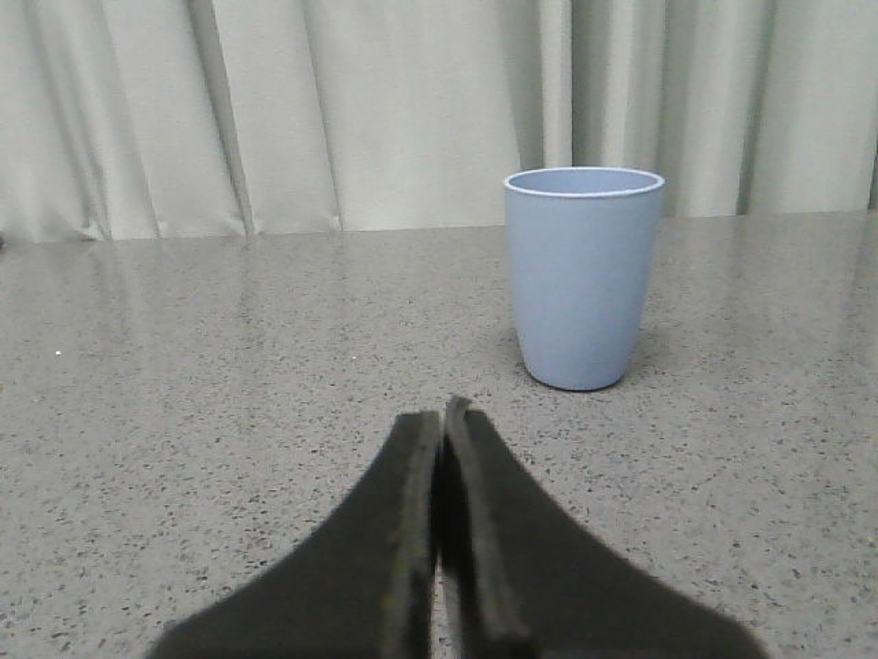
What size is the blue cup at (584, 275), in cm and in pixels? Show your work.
Physical span ≈ 12.1 cm
Edges: (584, 168), (584, 389)
Span in pixels = 389 - 168 = 221 px
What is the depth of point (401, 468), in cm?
9.7
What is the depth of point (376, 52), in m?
0.644
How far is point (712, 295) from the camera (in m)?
0.480
